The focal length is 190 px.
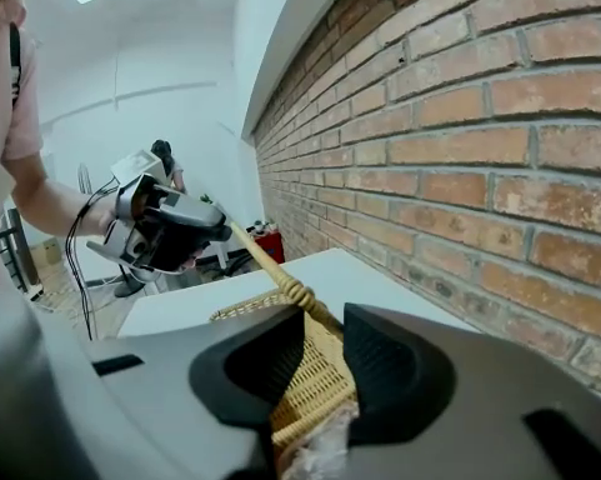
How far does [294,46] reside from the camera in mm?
429

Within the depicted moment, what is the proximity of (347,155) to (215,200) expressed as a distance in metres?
1.956

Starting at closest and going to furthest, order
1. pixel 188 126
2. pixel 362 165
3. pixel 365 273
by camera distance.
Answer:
1. pixel 362 165
2. pixel 365 273
3. pixel 188 126

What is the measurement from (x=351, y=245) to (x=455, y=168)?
1.149ft

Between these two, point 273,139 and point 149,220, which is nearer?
point 149,220

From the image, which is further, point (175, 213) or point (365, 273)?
point (365, 273)

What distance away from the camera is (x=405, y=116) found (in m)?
0.246

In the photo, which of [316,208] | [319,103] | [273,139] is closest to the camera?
[319,103]

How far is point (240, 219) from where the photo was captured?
217.3 centimetres

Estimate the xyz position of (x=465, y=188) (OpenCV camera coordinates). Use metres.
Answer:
(0.225, -0.064, 0.195)

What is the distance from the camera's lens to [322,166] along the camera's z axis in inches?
22.69

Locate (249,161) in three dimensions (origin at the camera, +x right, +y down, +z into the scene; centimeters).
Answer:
(-58.8, -85.5, 197.4)

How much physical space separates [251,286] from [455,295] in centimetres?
41.8

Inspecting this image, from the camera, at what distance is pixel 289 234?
47.05 inches

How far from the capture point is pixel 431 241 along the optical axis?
0.899 ft

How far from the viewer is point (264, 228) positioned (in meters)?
1.535

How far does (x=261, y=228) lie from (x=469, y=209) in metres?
1.440

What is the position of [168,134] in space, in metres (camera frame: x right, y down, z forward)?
(-1.499, -1.094, 1.685)

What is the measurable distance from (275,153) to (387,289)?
3.419ft

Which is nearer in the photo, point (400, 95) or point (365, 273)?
point (400, 95)

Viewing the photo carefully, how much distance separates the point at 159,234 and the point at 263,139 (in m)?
1.436

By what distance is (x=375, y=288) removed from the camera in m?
0.384

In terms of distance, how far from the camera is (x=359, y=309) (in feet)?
0.334
